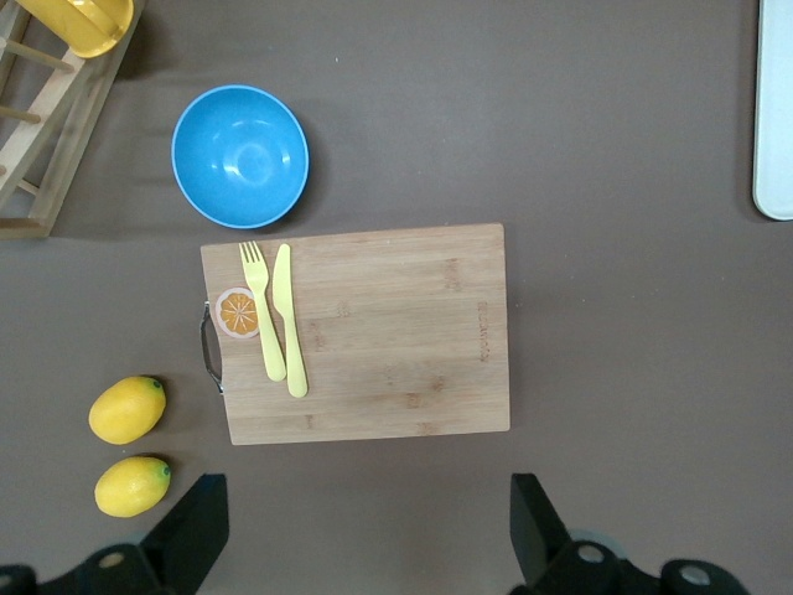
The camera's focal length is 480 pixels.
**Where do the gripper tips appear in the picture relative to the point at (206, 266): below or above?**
below

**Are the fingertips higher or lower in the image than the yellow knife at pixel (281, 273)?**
lower

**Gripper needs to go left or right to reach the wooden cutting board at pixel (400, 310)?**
right

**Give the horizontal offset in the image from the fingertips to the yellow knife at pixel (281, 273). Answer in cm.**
12 left

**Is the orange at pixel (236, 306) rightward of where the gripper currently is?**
no

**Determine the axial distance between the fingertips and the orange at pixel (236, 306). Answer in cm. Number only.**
37

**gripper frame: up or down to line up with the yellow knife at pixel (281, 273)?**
up

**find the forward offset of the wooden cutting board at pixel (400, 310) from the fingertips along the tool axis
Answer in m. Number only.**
0.37

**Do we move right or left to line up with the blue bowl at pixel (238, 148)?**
left

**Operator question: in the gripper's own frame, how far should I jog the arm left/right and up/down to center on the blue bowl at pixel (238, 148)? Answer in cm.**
16 left, 19 up

